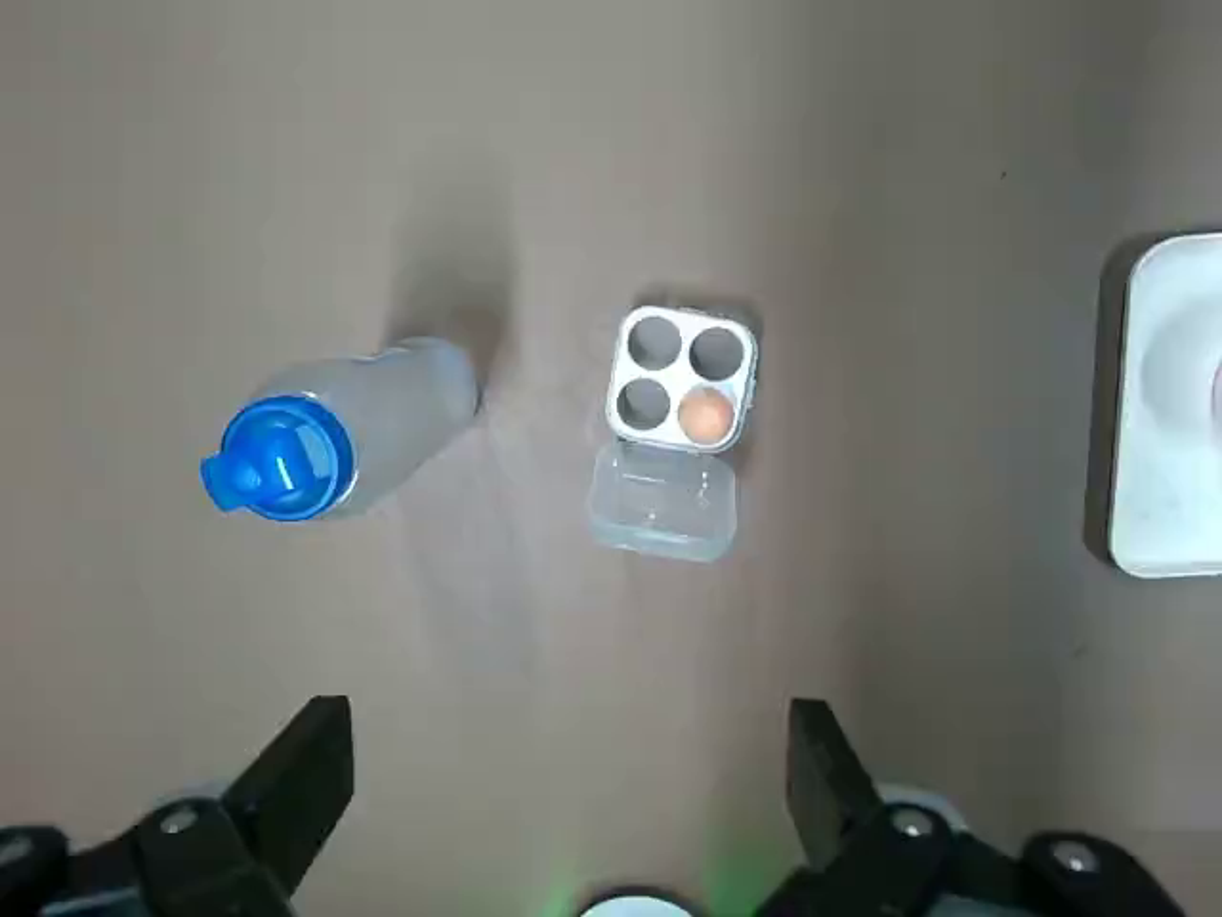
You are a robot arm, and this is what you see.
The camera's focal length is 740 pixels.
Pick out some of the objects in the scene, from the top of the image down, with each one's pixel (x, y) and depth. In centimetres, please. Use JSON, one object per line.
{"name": "egg carton", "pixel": [663, 354], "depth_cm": 56.9}
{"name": "brown egg", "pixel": [705, 415], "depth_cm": 54.7}
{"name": "clear bottle with blue cap", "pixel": [329, 438], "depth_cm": 36.5}
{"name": "white tray", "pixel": [1165, 512], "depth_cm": 58.8}

